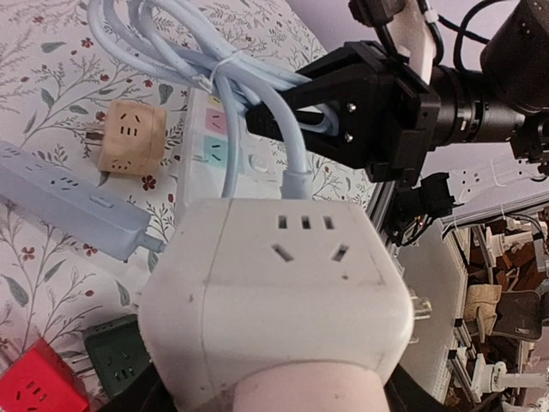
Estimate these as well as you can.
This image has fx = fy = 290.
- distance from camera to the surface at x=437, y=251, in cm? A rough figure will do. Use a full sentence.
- The surface at x=437, y=251 appears at a camera distance of 73 centimetres.
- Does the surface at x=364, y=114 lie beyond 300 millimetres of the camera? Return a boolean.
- False
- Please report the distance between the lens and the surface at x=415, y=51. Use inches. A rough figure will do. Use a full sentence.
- The range from the camera to the surface at x=415, y=51 is 6 inches.
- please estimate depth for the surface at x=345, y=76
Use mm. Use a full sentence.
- The camera sees the surface at x=345, y=76 at a depth of 151 millimetres.
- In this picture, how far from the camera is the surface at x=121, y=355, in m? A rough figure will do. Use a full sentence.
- In this image, the depth of the surface at x=121, y=355 is roughly 0.18 metres.
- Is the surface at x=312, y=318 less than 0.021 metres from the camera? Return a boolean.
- False
